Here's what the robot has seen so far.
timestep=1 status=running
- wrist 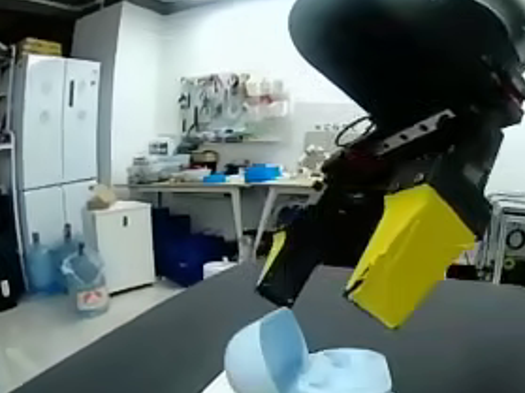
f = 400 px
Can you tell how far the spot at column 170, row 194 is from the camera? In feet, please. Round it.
12
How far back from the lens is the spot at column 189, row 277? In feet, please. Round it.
9
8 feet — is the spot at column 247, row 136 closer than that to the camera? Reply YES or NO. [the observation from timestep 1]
NO.
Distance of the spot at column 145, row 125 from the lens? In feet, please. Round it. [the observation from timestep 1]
13
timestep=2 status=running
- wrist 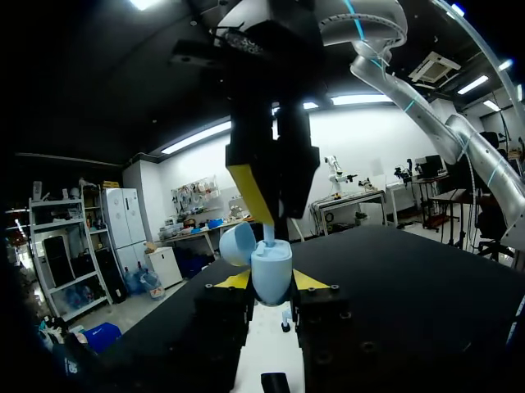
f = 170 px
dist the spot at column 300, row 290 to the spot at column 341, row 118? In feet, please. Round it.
12
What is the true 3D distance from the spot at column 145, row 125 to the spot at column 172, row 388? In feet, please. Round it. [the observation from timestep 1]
12
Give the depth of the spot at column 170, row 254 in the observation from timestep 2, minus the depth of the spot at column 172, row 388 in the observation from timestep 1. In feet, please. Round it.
7
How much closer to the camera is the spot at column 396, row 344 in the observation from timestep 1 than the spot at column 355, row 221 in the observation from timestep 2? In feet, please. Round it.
7
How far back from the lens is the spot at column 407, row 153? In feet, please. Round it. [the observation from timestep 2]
9
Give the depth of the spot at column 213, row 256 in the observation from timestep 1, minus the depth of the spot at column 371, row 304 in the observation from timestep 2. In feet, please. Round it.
9
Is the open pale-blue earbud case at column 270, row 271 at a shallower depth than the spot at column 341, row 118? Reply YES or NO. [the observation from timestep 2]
YES.
